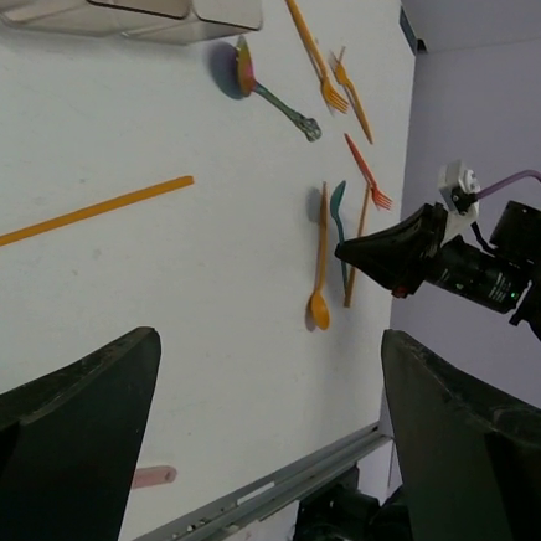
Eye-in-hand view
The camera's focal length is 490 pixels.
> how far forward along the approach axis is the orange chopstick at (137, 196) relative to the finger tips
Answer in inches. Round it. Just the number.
7
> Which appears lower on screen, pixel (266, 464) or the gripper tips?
pixel (266, 464)
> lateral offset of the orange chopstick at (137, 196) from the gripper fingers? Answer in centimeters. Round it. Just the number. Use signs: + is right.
-10
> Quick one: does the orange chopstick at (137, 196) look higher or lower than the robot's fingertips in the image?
higher
